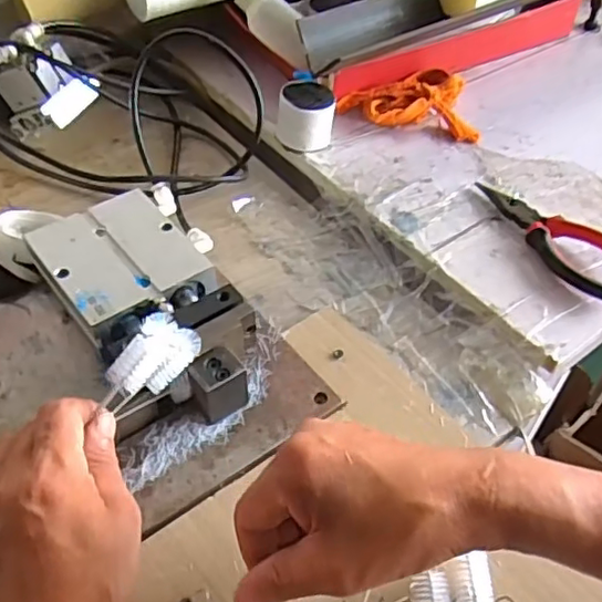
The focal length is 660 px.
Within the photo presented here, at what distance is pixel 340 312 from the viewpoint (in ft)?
1.723

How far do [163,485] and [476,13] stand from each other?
21.28 inches

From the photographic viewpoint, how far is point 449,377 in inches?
18.91

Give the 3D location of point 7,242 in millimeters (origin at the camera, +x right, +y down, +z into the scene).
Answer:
(-230, -45, 535)

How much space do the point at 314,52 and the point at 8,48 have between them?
283 mm

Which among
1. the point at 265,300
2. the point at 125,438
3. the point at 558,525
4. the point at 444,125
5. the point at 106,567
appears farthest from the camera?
the point at 444,125

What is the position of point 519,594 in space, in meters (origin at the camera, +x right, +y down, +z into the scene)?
(0.127, 0.171, 0.370)

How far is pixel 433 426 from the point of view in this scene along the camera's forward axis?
44.8cm

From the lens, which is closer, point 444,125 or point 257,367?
point 257,367

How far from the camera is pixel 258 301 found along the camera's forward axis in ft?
1.770

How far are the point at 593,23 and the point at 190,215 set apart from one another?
0.632 metres

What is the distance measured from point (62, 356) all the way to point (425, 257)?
0.293 metres

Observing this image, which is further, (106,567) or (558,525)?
(106,567)

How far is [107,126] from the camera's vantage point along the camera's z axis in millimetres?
686

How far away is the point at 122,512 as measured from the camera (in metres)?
0.347

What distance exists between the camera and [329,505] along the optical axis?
0.291 meters

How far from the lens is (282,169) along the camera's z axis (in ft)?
2.129

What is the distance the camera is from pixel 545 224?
558 mm

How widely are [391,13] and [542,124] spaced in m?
0.197

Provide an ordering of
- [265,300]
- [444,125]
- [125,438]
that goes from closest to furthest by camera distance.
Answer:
[125,438] < [265,300] < [444,125]

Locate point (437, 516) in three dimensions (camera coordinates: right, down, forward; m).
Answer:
(0.060, 0.094, 0.282)

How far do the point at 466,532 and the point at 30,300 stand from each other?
0.384 m

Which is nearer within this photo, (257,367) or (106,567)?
(106,567)
